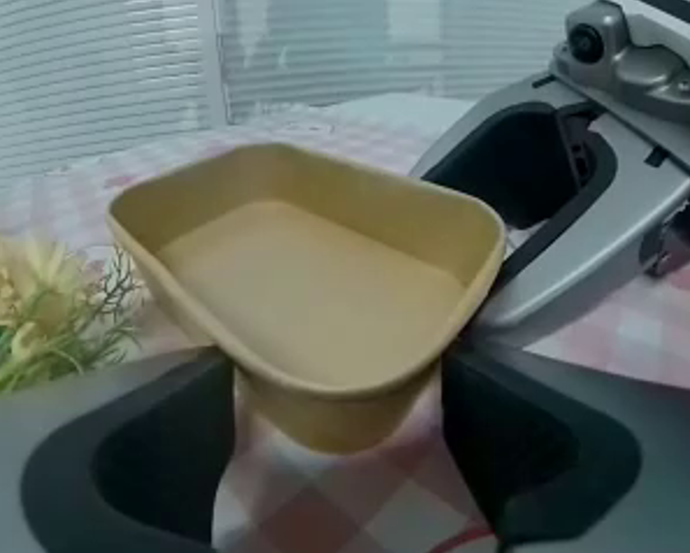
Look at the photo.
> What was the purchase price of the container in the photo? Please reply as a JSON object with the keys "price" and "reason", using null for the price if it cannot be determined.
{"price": null, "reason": "The purchase price cannot be determined from the photo."}
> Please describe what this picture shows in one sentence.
An empty tan container with rounded corners is positioned between two dark gripper fingers above a pink and white checked tablecloth, with yellowish flowers to the left and another grey and black gripper device to the right.
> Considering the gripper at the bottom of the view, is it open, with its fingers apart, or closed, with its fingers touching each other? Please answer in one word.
Open
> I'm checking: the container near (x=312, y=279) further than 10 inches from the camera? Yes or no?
No.
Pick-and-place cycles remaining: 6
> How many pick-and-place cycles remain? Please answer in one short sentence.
There are 6 pick-and-place cycles remaining.
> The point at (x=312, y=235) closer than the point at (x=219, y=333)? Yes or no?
No.
